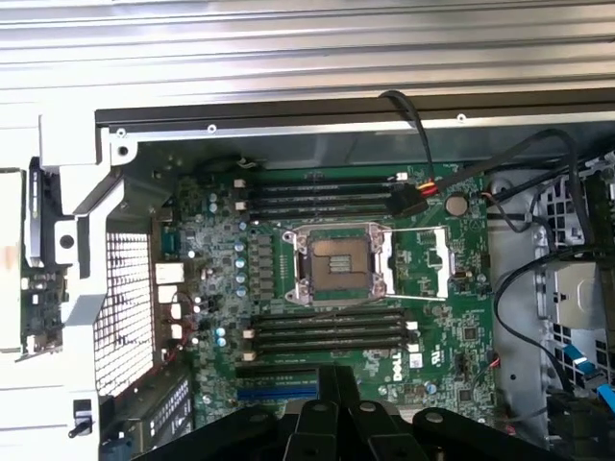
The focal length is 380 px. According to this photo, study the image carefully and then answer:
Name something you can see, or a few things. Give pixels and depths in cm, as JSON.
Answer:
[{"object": "processor socket", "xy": [337, 264], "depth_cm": 36.0}, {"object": "green motherboard", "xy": [431, 317], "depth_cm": 36.0}]

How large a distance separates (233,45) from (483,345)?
1.259 ft

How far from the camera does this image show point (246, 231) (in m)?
0.361

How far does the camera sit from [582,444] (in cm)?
28.6

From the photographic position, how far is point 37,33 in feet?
1.233

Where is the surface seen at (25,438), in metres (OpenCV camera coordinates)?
(-0.274, 0.199, 0.365)

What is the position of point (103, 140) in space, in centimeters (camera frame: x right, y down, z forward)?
(-11.4, -5.3, 21.0)

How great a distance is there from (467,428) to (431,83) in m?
0.357

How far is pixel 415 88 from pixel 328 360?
0.921 feet

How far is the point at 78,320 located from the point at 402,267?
10.52 inches

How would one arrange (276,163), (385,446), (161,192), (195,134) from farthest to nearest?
1. (276,163)
2. (161,192)
3. (195,134)
4. (385,446)

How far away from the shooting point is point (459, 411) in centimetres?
35.9

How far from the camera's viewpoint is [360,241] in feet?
1.181

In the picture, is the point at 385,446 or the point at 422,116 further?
the point at 422,116

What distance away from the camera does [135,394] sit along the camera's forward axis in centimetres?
28.3

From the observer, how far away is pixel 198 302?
13.73 inches

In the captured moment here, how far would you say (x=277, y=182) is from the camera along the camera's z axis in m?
0.360

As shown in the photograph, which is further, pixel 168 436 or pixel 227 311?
pixel 227 311
